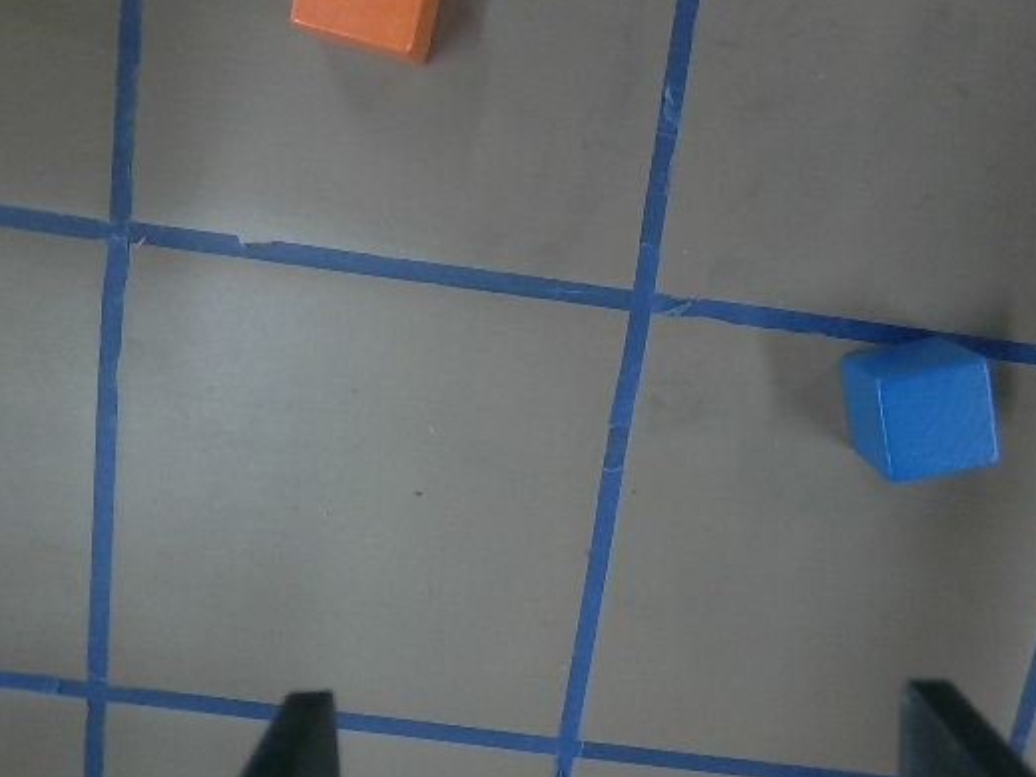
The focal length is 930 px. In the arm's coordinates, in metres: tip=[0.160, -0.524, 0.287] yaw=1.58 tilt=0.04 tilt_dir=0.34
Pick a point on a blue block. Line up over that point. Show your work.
Blue block: at (919, 397)
Spot straight below the gripper: (562, 403)
Error right in the picture ≈ 0.153 m
Error up in the picture ≈ 0.009 m
Picture right, in the arm's axes = (cos(yaw), sin(yaw)) = (cos(1.58), sin(1.58)) = (-0.009, 1.000)
Picture up, in the arm's axes = (-sin(yaw), cos(yaw)) = (-1.000, -0.009)
Move = error right × picture right + error up × picture up = 0.153 × (-0.009, 1.000) + 0.009 × (-1.000, -0.009) = (-0.010, 0.153) m
Target = tip + move = (0.160, -0.524) + (-0.010, 0.153) = (0.150, -0.371) m
Distance to move = √((-0.010)² + 0.153²) = 0.153 m
Lined up before moving (within 0.02 m)? 0.153 ≥ 0.02, so no
